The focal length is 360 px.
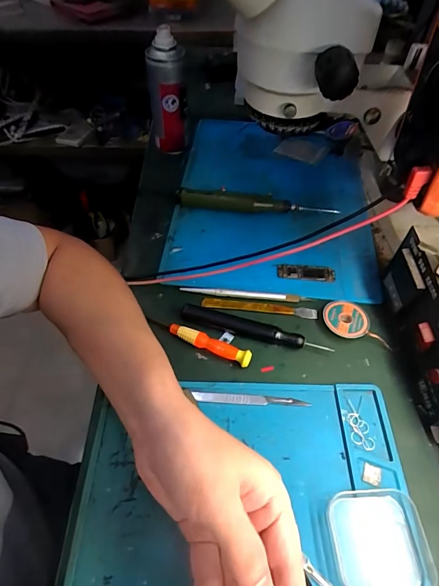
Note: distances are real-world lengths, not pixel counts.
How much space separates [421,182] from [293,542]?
0.251m

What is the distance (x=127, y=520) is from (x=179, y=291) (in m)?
0.215

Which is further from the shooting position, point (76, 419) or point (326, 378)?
point (76, 419)

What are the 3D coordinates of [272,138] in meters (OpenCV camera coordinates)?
(0.084, -0.246, 0.580)

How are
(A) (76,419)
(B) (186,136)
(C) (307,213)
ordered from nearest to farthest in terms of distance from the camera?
(C) (307,213)
(B) (186,136)
(A) (76,419)

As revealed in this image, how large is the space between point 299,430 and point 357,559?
9.3cm

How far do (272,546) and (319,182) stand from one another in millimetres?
457

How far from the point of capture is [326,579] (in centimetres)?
25.0

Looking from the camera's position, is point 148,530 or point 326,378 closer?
point 148,530

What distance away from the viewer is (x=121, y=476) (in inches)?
11.26

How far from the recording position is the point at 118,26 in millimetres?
756

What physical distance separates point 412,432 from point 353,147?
1.308ft

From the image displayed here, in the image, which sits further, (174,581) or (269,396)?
(269,396)

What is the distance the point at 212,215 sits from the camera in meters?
0.466

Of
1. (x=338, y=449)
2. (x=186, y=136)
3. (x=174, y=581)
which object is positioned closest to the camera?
(x=174, y=581)

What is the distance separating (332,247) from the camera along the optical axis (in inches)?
17.37

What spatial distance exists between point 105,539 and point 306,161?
51.9cm

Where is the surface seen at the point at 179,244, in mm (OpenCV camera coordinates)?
(-48, -59, 438)

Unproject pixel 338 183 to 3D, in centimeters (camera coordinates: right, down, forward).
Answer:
(16.9, -15.6, 51.7)

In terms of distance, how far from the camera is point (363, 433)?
1.014 ft

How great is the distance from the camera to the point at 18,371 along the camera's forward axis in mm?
1167

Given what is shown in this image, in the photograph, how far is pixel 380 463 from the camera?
0.294 m

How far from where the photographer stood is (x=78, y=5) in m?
0.786
